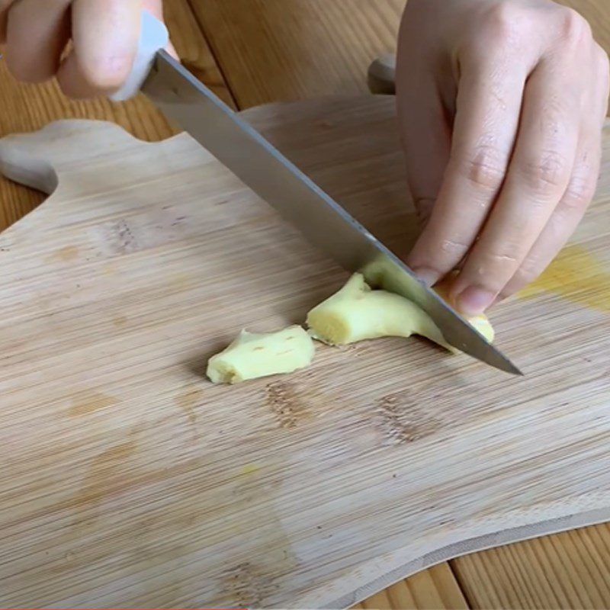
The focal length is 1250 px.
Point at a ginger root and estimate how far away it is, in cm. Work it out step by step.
Position in the image: (375, 317)
Edge pixels: (309, 313), (491, 326)
Span in the image = √((491 - 309)² + (326 - 313)²) = 182 px
Actual span ≈ 6.7 cm
Distance from the camera = focal length · actual span / span in the image = 1250 · 6.7 / 182 = 46.0 cm
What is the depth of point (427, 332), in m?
0.46
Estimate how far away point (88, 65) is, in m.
0.42
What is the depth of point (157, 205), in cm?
50.3
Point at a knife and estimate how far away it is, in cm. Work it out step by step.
Position in the image: (288, 185)
Edge pixels: (136, 57), (520, 371)
Span in the image = √((520 - 136)² + (371 - 57)²) = 496 px
Actual span ≈ 18.0 cm
Distance from the camera = focal length · actual span / span in the image = 1250 · 18.0 / 496 = 45.4 cm
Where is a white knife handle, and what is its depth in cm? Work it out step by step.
Position in the image: (143, 56)
Edge pixels: (122, 101), (158, 19)
Span in the image = √((158 - 122)² + (101 - 19)²) = 90 px
Actual span ≈ 3.1 cm
Distance from the camera = focal length · actual span / span in the image = 1250 · 3.1 / 90 = 43.1 cm
